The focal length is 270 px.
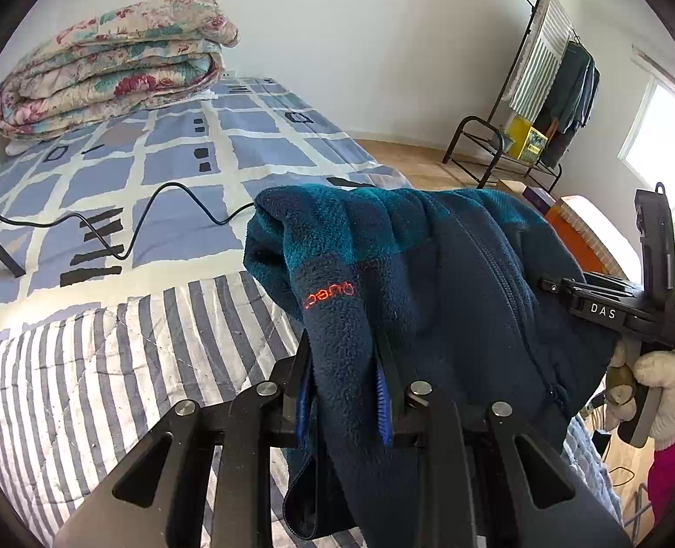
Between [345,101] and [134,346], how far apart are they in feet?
4.821

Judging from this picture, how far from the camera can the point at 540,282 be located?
18.7 centimetres

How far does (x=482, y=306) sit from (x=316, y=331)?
0.113 metres

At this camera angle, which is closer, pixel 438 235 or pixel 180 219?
pixel 438 235

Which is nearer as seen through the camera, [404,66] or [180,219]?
[180,219]

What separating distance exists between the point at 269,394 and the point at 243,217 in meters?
0.265

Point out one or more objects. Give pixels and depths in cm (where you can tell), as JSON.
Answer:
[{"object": "striped quilt", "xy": [100, 369]}, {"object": "black cable", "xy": [138, 224]}, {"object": "clothes rack", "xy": [496, 101]}, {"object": "blue checked cover", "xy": [174, 150], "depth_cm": 38.1}, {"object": "folded floral duvet", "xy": [108, 66]}]

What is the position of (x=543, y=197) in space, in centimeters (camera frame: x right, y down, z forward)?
(142.5, -52.7, 143.0)

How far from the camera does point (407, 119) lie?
1.485m

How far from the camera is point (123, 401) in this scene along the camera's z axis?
0.132 m

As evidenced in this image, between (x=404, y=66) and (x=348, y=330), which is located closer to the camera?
(x=348, y=330)

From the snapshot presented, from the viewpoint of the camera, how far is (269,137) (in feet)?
1.611

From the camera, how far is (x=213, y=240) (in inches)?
10.46

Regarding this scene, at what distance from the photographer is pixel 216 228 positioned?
27.9 cm

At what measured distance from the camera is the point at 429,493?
42mm

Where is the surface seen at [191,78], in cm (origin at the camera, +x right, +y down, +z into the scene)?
(-39.2, -52.2, 50.8)

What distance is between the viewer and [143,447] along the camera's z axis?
0.048 m

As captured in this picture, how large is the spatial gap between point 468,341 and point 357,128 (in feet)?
5.016
